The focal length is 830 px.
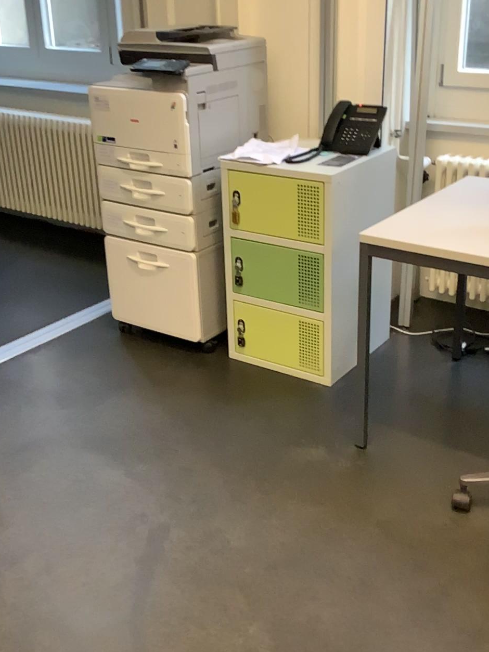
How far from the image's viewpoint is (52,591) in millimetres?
2136

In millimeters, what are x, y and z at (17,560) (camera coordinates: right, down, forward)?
(-606, 625, 2247)

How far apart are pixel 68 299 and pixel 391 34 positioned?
1.90 m

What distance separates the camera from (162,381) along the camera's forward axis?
3179mm

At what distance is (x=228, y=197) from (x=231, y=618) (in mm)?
1624

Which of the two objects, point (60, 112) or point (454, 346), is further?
point (60, 112)

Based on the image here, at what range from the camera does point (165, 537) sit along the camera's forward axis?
91.7 inches

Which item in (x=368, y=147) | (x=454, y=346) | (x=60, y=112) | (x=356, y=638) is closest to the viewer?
(x=356, y=638)

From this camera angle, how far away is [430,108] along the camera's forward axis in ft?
11.7

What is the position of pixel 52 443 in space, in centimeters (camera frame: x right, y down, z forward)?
(-64, 39, 279)

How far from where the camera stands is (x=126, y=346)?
3.47 meters

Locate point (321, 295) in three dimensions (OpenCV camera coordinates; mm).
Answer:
(275, -109, 2940)

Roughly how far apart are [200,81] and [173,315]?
94 cm

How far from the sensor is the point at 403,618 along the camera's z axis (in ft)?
6.60

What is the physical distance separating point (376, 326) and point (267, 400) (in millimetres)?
580

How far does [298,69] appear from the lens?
3293 millimetres

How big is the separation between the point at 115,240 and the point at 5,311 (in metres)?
0.79

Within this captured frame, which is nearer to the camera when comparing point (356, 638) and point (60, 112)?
point (356, 638)

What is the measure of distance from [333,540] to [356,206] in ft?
3.99

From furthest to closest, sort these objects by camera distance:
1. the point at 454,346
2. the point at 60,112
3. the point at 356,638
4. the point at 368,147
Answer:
the point at 60,112 > the point at 454,346 > the point at 368,147 > the point at 356,638

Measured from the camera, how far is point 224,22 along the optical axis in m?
3.49

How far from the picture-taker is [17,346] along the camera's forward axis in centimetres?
347
